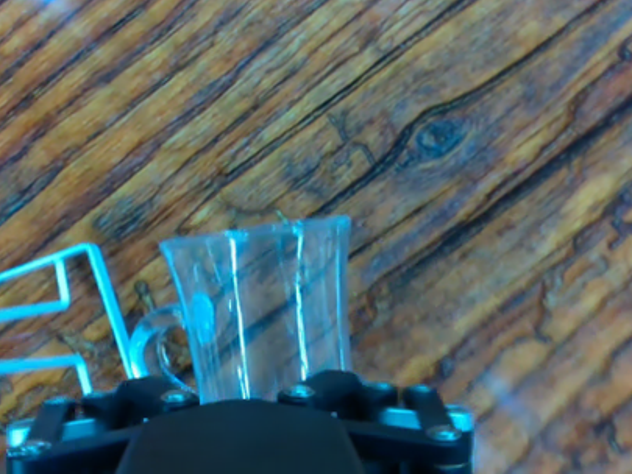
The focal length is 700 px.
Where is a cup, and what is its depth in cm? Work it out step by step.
Location: (259, 312)
Edges: (140, 319), (346, 304)
Size in pixels = √((346 − 140)² + (319 − 304)²) = 207 px
Physical size ≈ 10.7 cm
Distance from the camera = focal length × physical size ÷ size in pixels = 700 × 10.7 ÷ 207 = 36.2 cm
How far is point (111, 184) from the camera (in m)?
0.392
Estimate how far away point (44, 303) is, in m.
0.392
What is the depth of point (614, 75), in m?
0.362
